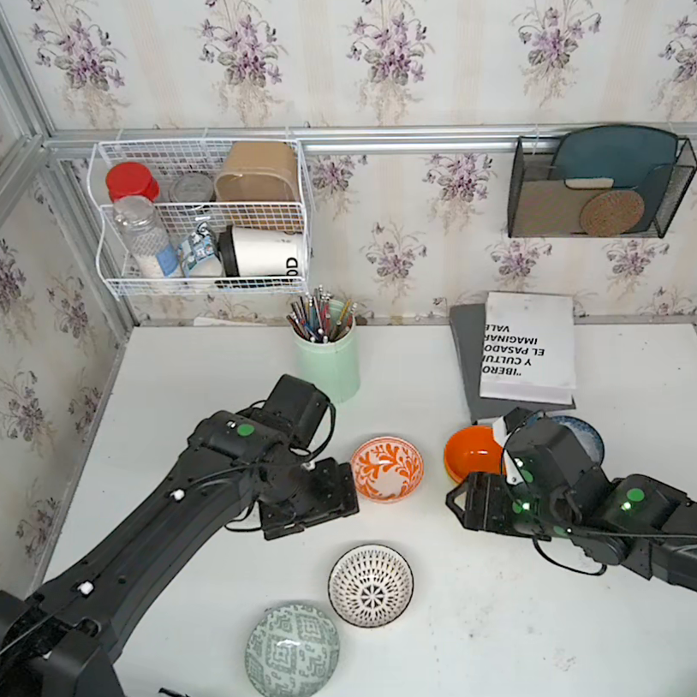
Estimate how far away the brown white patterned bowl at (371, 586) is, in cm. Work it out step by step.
Edges: (341, 616), (401, 555)
True size ≈ 11.4 cm
Apparent size = √((401 - 341)² + (616 - 555)²) = 86 px
Focal length ≈ 630 px
Depth = focal length × true size / apparent size = 630 × 11.4 / 86 = 83.5 cm
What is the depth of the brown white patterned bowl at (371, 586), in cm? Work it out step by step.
Edges: (341, 555), (401, 616)
True size ≈ 11.6 cm
Apparent size = √((401 - 341)² + (616 - 555)²) = 86 px
Depth = focal length × true size / apparent size = 630 × 11.6 / 86 = 85.0 cm
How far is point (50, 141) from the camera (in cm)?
94.5
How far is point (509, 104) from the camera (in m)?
0.957
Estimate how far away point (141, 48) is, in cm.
88.6
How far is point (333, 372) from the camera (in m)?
1.052
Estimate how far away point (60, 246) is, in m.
1.072
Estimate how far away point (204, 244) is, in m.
0.940
